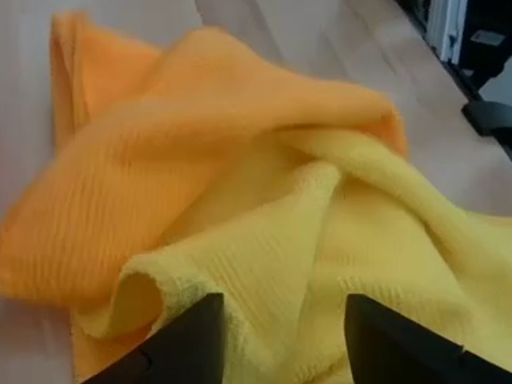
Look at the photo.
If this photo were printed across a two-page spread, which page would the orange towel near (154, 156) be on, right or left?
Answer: Left
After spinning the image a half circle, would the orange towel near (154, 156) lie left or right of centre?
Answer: Right
